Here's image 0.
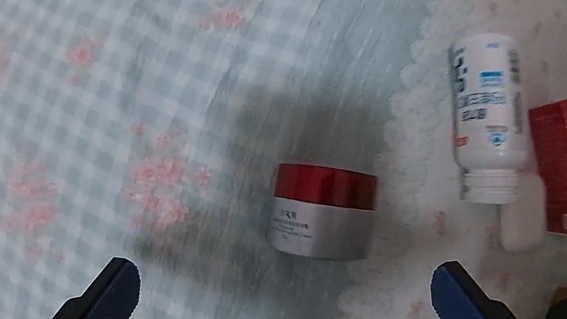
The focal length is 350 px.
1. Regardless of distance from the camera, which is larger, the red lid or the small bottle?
small bottle
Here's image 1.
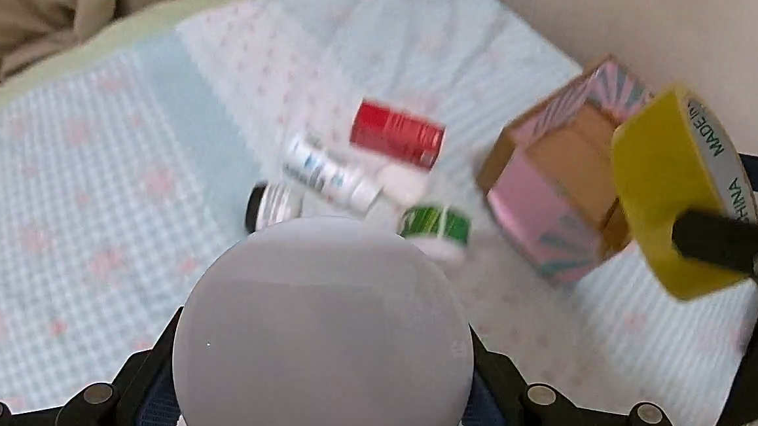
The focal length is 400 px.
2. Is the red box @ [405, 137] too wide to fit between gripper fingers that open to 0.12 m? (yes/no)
No
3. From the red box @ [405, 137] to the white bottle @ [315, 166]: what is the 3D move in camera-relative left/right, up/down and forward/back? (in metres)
left 0.099, then down 0.036, then back 0.024
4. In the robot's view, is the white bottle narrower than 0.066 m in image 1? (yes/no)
Yes
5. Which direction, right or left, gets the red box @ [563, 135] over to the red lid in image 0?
left
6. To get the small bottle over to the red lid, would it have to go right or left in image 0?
left
